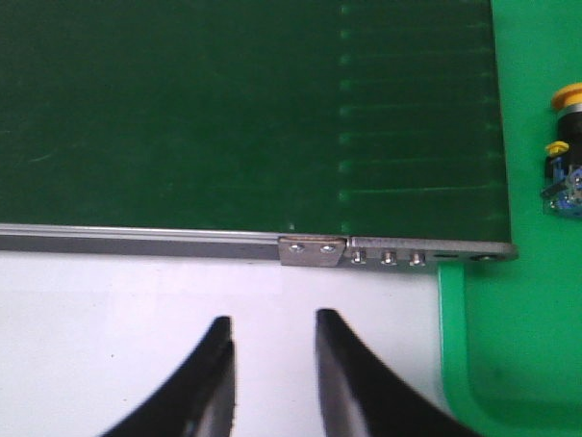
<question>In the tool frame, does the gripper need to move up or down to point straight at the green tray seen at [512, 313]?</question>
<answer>down</answer>
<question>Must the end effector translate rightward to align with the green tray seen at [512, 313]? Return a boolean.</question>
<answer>true</answer>
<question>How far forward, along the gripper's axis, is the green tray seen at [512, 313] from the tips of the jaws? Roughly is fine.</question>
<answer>13 cm</answer>
